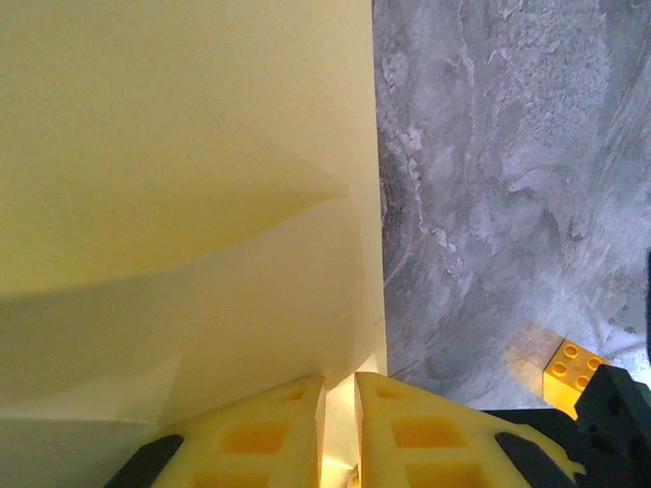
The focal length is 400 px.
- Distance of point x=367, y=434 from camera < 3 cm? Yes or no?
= No
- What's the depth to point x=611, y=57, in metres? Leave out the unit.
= 0.135
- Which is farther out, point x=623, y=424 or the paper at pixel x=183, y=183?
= point x=623, y=424
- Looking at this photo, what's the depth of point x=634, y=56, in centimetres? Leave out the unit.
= 15.0
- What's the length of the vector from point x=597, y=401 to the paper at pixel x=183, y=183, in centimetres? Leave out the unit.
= 15.3
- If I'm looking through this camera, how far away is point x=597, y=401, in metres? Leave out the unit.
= 0.136
